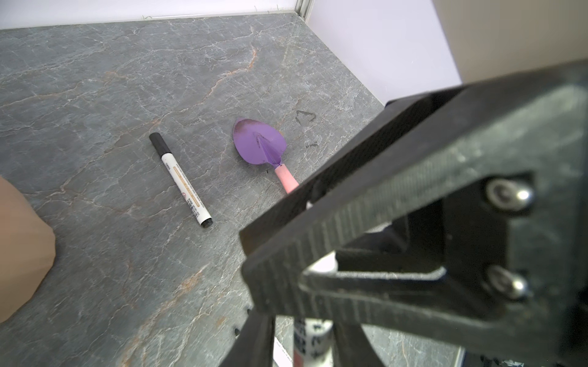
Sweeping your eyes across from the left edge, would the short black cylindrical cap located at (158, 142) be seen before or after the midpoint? before
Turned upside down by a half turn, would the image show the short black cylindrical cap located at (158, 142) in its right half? yes
